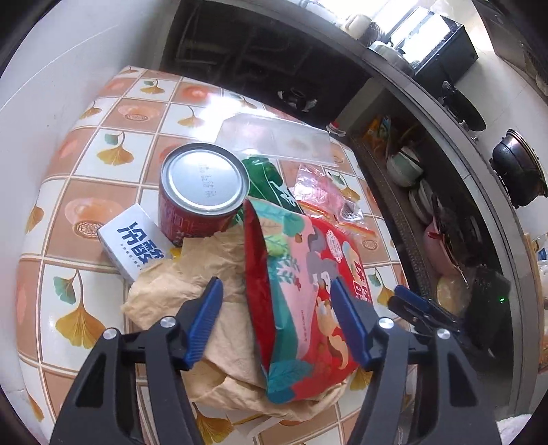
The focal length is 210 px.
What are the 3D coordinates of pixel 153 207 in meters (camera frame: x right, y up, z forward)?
(-0.125, 0.024, 0.193)

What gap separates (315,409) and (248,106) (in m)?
0.465

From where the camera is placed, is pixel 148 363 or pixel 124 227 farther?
pixel 124 227

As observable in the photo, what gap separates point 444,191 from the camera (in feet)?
2.761

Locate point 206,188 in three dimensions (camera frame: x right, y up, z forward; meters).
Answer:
(-0.044, 0.028, 0.130)

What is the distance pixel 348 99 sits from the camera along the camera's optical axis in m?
0.935

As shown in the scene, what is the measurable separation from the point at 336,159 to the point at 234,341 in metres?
0.412

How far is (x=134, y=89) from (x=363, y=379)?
1.939ft

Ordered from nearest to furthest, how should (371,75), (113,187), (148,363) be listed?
1. (148,363)
2. (113,187)
3. (371,75)

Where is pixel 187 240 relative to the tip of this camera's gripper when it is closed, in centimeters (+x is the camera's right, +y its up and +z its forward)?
(-5.8, 2.9, 0.3)

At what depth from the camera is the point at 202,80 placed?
1.044 metres

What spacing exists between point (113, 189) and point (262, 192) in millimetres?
162

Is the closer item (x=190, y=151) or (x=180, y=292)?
(x=180, y=292)

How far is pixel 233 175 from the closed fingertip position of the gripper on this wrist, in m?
0.080

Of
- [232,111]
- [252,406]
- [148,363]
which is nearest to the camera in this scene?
[148,363]

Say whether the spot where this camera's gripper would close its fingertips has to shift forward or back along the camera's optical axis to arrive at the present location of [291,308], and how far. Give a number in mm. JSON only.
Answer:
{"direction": "back", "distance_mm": 30}

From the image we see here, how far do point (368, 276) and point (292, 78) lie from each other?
127.8cm

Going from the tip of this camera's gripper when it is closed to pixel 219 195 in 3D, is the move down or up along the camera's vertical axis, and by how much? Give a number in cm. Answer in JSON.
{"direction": "up", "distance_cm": 5.7}

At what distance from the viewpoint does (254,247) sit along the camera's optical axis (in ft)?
0.377

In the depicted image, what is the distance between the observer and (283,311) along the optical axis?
97mm

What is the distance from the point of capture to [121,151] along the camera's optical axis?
19.8cm

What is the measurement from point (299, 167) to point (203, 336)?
0.299 meters

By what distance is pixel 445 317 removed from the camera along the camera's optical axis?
0.675 feet

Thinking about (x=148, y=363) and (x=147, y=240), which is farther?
(x=147, y=240)

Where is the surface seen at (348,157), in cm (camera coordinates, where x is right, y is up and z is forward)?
(17.6, 17.2, 45.4)

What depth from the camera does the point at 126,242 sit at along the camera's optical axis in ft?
0.439

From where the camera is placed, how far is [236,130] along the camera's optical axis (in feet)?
0.680
